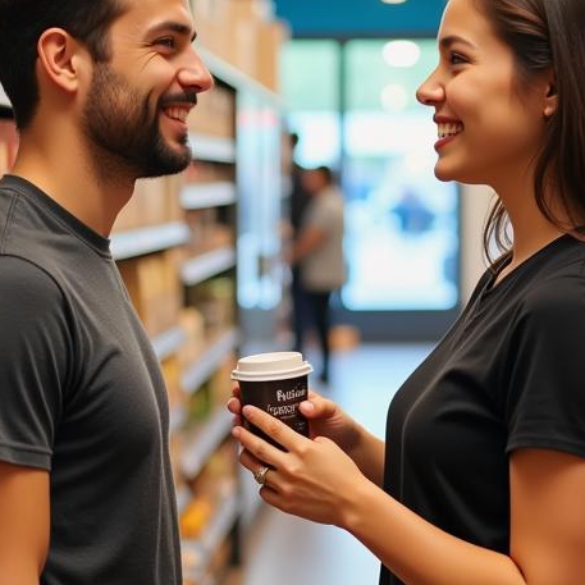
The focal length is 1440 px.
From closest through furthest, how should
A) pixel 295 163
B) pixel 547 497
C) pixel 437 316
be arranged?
pixel 547 497 → pixel 295 163 → pixel 437 316

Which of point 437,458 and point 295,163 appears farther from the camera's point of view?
point 295,163

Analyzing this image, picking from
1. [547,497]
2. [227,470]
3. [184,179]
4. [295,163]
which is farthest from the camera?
[295,163]

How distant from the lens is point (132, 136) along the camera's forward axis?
6.23 feet

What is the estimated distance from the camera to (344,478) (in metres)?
1.73

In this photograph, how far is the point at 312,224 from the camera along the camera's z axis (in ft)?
42.4

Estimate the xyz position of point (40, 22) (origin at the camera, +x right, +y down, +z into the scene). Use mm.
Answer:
(-326, -350, 1878)

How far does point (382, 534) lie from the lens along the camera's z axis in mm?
1685

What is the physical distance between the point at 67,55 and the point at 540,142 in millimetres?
622

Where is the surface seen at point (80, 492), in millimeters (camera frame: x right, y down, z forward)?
(-253, 238, 1744)

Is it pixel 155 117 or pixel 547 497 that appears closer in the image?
pixel 547 497

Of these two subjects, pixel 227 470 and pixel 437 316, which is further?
pixel 437 316

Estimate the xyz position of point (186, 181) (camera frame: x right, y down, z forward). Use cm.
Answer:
(-46, -49, 634)

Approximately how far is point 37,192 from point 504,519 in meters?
0.71

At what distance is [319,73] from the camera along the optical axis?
16.3 meters

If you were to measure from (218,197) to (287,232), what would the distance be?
5.55 meters

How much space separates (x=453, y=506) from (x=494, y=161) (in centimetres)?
44

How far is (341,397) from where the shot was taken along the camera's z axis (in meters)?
11.9

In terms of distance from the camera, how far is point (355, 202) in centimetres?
1675

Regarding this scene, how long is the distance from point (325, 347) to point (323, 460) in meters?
10.8

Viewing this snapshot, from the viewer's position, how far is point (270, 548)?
7635mm

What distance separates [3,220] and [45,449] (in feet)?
1.01

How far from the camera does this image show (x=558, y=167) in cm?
179
